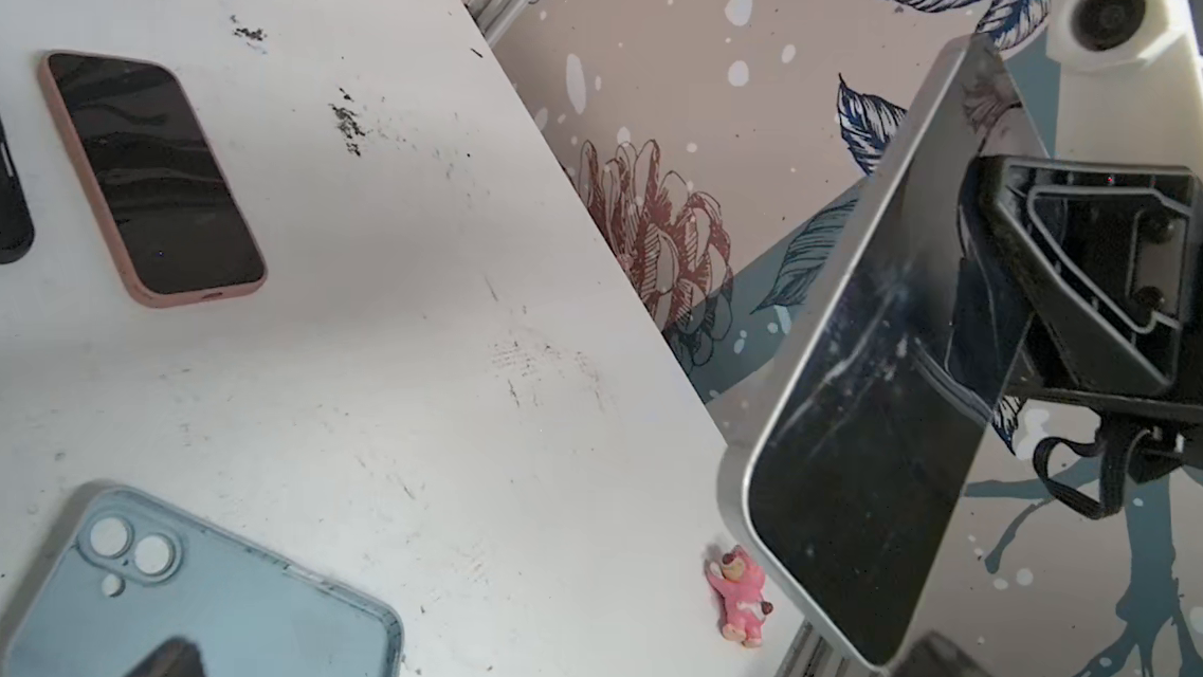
Turn the image a quarter turn counterclockwise. Which of the small pink toy at (747, 598) or the phone at (155, 183) would then be further right?
A. the small pink toy
B. the phone
Answer: A. the small pink toy
If something were placed exactly halfway between the phone at (155, 183) and the small pink toy at (747, 598), would it appear to the left of the phone at (155, 183)?
A. yes
B. no
Answer: B. no
If the goal is to get the phone at (155, 183) nearer the photo's vertical midline, should I tap its left or right side?
A. left
B. right
Answer: A. left
